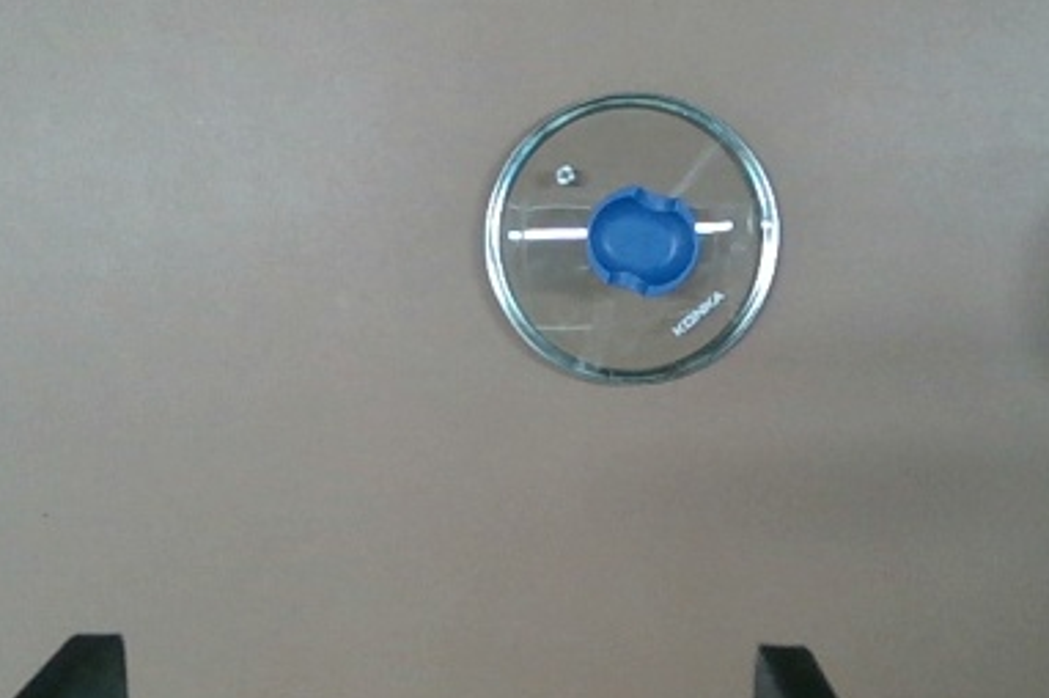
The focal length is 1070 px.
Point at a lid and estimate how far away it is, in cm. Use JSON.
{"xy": [630, 210], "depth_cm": 57.6}
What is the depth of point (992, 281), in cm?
63.4
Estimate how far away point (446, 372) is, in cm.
64.2
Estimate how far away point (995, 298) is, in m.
0.635
